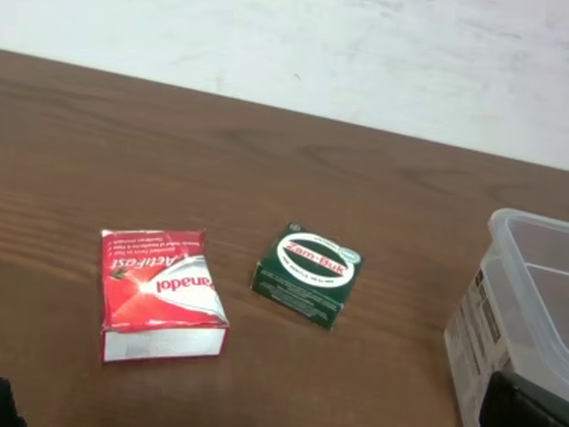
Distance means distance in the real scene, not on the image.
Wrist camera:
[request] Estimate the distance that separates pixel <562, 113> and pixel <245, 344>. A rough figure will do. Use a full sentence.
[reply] Going straight from pixel <562, 113> to pixel <245, 344> covers 50 centimeters.
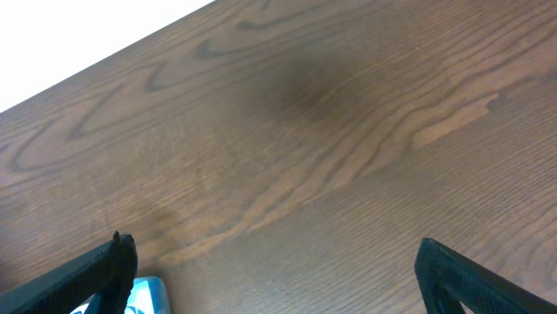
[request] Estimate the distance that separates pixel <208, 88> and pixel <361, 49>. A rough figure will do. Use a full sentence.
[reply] Going straight from pixel <208, 88> to pixel <361, 49> covers 22 centimeters.
